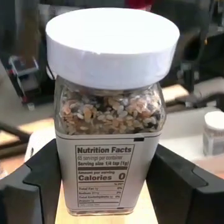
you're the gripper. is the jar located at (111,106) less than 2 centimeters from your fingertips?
No

